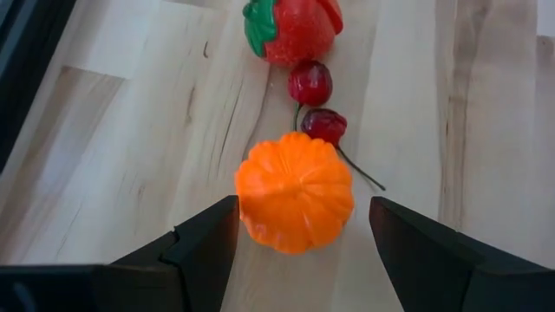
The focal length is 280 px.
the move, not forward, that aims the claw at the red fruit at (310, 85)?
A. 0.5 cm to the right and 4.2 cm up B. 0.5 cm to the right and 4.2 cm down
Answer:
A
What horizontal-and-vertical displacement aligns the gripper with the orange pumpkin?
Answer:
0.5 cm to the left and 1.1 cm up
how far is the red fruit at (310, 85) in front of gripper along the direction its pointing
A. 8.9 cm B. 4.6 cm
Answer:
B
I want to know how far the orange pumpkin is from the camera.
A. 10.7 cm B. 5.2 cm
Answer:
A
